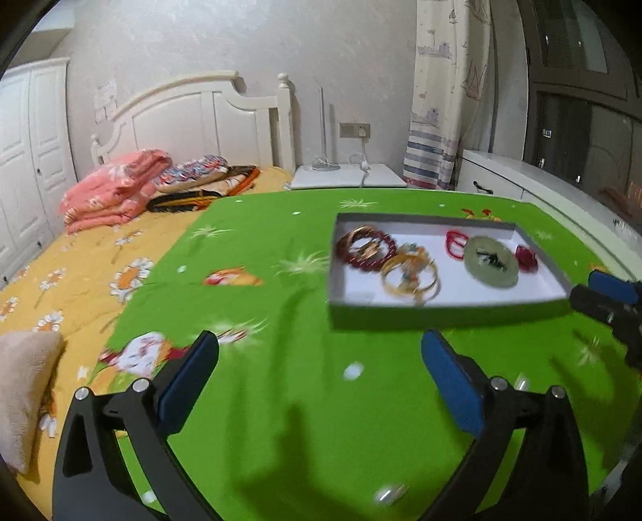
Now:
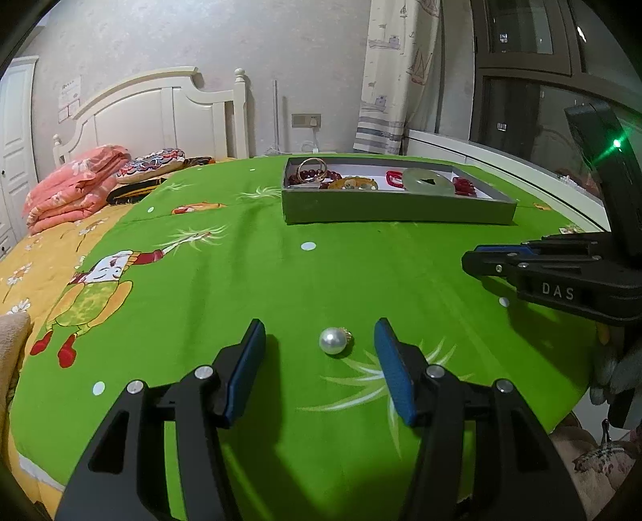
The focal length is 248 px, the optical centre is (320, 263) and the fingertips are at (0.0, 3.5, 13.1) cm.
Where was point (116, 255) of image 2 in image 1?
[147, 336]
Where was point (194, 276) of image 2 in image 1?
[230, 404]
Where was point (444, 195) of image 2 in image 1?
[507, 299]
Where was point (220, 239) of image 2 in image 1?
[257, 345]
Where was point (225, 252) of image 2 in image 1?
[262, 374]
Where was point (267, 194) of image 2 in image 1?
[311, 270]
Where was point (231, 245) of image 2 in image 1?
[269, 363]
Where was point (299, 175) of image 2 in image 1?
[349, 240]
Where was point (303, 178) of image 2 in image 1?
[354, 243]
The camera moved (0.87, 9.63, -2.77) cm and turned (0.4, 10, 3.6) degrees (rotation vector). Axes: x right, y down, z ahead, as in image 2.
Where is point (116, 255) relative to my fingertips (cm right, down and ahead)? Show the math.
Same point in image 1: (147, 336)
Lens distortion: too large to triangulate
Depth ≈ 19.0 cm
Right of the camera ≈ -20.9 cm
Down from the camera ≈ -0.9 cm
From the fingertips = (right, down, depth) − fingertips = (-20.9, -0.9, 19.0) − (0.0, 3.5, 13.1) = (-20.9, -4.4, 5.9) cm
Between the fingers? no
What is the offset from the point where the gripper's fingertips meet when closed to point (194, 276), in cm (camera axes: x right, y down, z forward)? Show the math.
Same point in image 1: (230, 404)
Lens distortion: too large to triangulate
Depth ≈ 16.5 cm
Right of the camera ≈ -9.2 cm
Down from the camera ≈ 0.9 cm
From the fingertips = (right, down, depth) − fingertips = (-9.2, 0.9, 16.5) − (0.0, 3.5, 13.1) = (-9.2, -2.6, 3.4) cm
Between the fingers? no
